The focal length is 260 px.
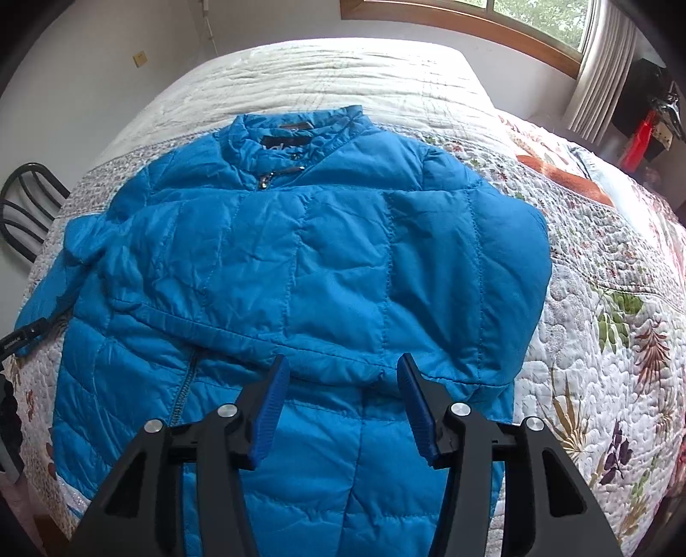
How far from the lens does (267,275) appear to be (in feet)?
0.584

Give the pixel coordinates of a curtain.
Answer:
[605, 64]

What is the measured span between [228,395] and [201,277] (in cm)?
9.0

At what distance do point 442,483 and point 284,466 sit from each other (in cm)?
9.7

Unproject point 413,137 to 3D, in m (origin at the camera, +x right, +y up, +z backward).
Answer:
(0.086, 0.186, -0.270)

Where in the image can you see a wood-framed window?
(492, 25)

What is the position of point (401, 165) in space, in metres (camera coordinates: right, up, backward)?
(0.055, 0.120, -0.225)

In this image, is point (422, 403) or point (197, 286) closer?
point (422, 403)

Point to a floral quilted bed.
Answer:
(600, 342)

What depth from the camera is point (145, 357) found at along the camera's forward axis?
0.166 metres

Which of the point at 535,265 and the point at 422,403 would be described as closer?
the point at 422,403

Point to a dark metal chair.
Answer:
(21, 205)

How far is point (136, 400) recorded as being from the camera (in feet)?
0.485

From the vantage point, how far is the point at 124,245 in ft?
0.634

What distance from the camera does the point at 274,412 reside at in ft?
0.295

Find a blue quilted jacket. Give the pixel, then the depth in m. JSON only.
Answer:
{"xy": [299, 266], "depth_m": 0.181}

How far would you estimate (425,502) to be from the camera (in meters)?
0.116

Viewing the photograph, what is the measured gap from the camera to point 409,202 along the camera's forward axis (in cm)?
18.9

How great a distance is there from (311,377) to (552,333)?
8.09 inches

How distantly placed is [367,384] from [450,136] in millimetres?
315

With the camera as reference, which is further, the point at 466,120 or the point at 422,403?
the point at 466,120

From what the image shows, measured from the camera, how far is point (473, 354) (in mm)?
143
